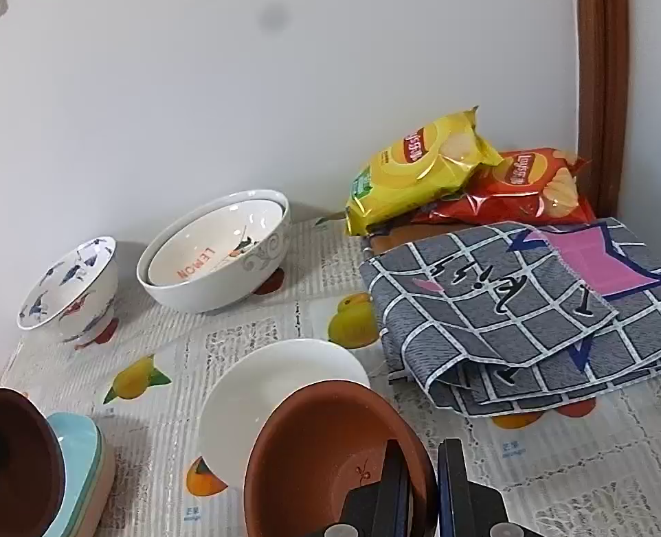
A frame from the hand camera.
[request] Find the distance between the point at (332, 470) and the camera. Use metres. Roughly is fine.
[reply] ~0.13m
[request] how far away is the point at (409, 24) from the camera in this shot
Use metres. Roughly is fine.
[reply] ~0.47m
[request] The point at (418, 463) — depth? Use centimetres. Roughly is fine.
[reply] ~9cm
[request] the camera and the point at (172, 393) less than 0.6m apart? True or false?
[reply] True
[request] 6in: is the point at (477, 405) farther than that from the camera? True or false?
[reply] True
